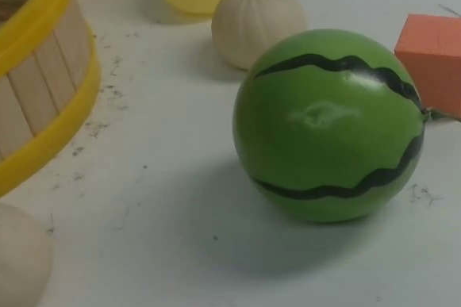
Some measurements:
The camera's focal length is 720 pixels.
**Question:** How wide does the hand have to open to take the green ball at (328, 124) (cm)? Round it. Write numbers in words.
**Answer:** Seven centimetres.

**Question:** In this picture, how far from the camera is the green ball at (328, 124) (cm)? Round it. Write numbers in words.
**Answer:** Twenty-five centimetres.

